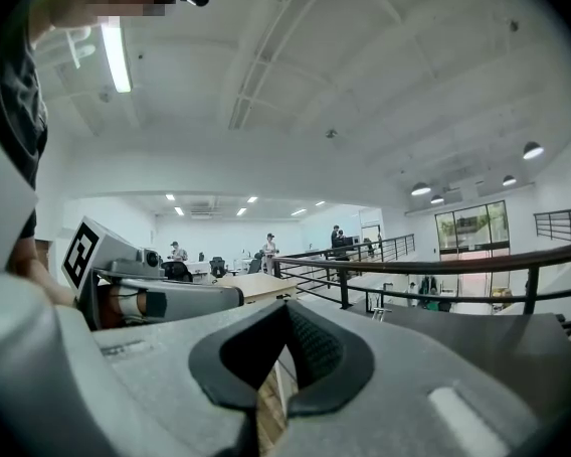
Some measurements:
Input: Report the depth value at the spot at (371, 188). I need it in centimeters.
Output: ~403.9 cm
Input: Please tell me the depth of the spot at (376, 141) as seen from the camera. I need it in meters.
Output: ~3.072 m
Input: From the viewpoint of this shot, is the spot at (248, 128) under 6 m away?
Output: yep
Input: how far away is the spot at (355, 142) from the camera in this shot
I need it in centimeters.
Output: ~317.9 cm
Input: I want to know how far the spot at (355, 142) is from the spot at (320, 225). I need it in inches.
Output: ~117.8 in
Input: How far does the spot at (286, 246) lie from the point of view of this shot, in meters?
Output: ~5.633 m
